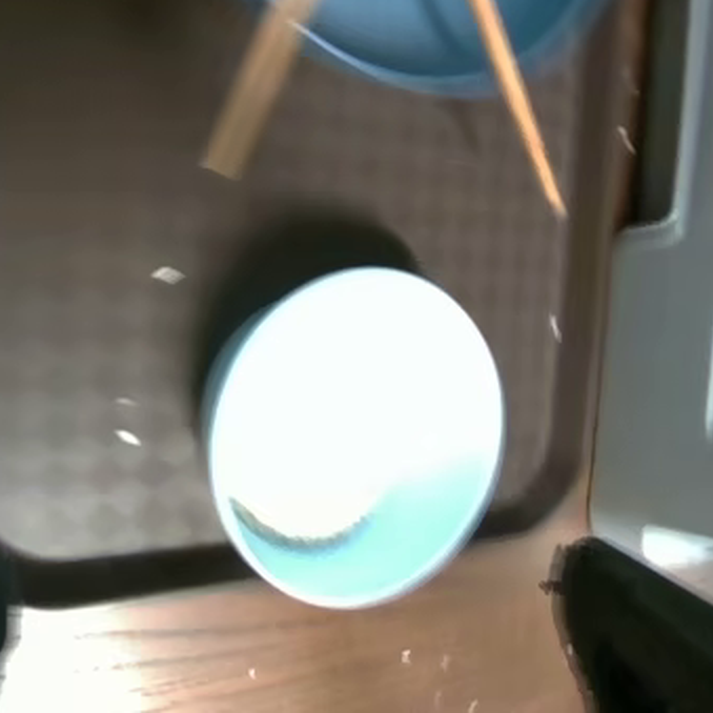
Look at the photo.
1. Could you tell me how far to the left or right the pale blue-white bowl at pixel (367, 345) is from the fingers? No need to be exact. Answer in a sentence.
Measured sideways from the fingers, the position of the pale blue-white bowl at pixel (367, 345) is 3 cm to the right.
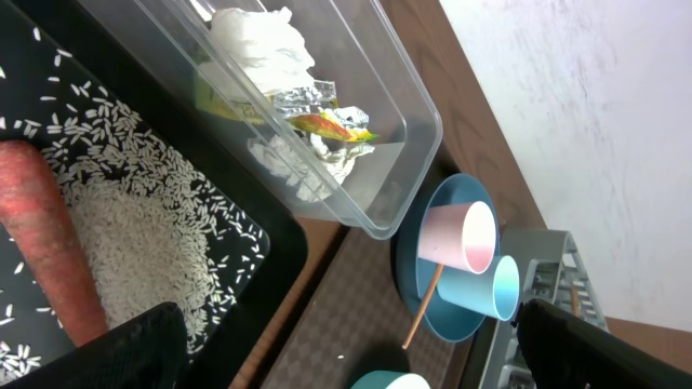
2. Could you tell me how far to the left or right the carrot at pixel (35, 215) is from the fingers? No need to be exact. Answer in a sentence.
Measured sideways from the fingers, the position of the carrot at pixel (35, 215) is 16 cm to the left.
